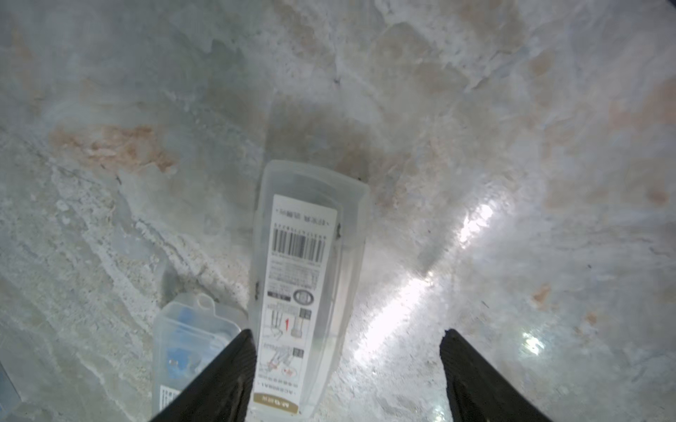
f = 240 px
how far till the fingertips are even with the white label located at (304, 222)
18 mm
sideways and vertical correction to aim the gripper at the white label located at (304, 222)?
A. 16 mm left / 42 mm up
B. 16 mm left / 42 mm down
A
